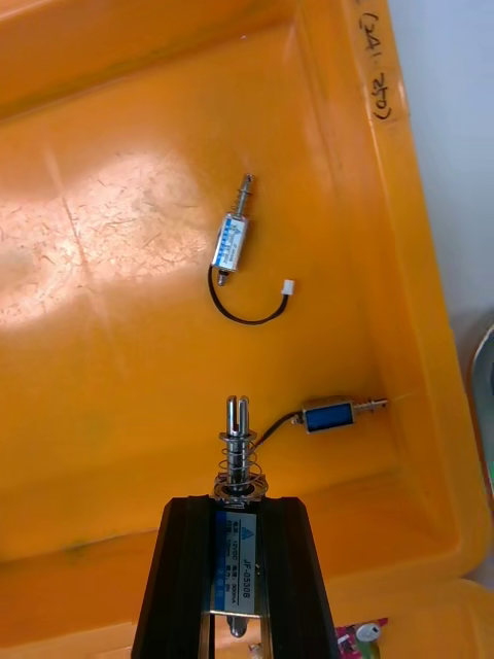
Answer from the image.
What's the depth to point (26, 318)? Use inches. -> 9.7 inches
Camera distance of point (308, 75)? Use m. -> 0.213 meters
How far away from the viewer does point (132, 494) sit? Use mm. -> 268 millimeters
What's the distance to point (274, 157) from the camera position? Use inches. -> 8.8 inches
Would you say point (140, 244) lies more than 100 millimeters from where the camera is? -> yes
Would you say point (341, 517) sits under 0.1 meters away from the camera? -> no
